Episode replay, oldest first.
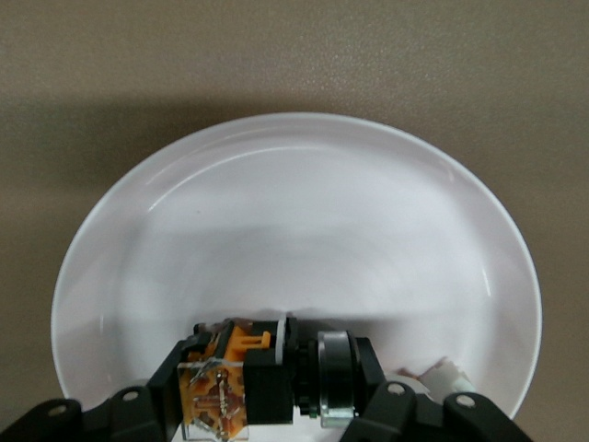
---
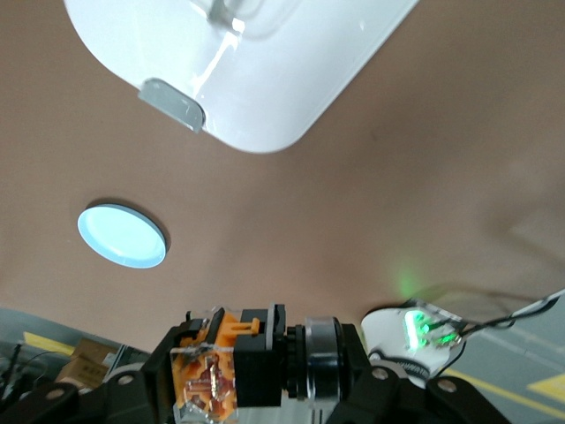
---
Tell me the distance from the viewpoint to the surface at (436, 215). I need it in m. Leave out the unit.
0.580

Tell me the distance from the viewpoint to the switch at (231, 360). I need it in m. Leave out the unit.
0.125

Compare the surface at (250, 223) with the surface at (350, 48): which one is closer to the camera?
surface at (350, 48)

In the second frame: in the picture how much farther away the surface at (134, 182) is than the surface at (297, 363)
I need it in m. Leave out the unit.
0.503

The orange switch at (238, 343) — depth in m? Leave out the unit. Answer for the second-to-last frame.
0.131

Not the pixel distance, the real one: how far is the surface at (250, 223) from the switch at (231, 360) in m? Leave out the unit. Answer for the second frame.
0.539

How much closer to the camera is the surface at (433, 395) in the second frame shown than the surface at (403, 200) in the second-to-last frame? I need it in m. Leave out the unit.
0.034

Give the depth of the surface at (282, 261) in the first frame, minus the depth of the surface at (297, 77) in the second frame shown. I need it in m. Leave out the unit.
-0.161

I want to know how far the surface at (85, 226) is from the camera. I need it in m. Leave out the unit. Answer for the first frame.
0.122

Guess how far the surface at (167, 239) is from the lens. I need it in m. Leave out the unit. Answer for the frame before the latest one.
0.137

